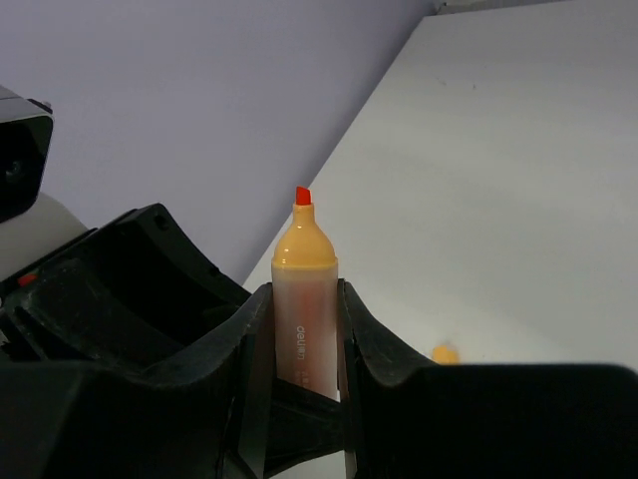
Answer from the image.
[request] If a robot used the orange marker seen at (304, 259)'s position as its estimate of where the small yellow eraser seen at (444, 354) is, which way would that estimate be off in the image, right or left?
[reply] Left.
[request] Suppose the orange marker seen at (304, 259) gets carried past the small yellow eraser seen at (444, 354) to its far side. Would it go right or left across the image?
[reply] Right.
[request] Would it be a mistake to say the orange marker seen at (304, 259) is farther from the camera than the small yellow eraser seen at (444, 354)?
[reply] Yes.
